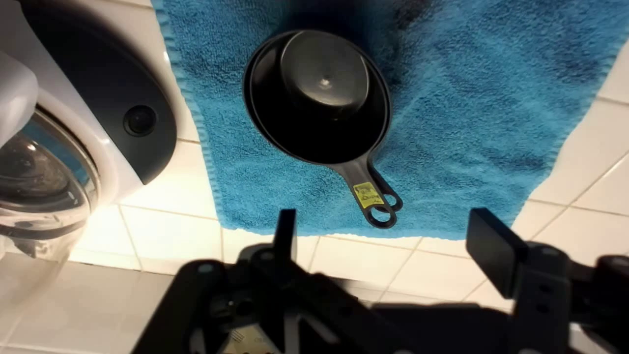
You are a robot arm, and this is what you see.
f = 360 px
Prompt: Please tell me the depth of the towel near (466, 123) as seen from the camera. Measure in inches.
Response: 11 inches

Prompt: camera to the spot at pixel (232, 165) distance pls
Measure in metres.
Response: 0.32 metres

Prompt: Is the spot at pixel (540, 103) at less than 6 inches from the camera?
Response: No

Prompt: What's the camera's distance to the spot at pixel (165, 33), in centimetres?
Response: 24 centimetres

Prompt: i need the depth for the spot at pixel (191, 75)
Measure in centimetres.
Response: 25 centimetres

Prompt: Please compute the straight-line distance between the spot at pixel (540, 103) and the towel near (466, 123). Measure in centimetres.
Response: 5 centimetres

